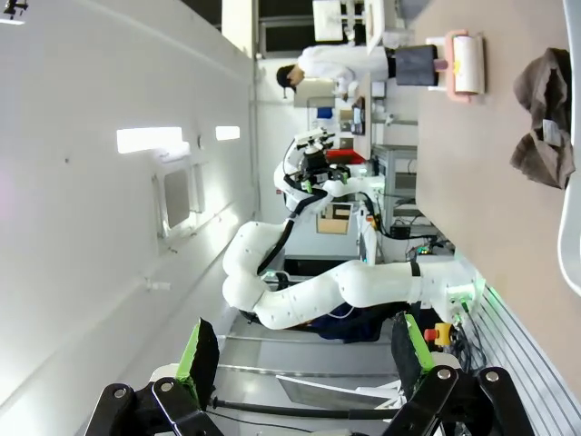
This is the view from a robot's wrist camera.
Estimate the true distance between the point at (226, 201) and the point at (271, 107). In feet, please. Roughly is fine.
about 7 feet
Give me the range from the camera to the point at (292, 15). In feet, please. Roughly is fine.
about 18 feet
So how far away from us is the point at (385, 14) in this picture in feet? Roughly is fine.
about 5 feet
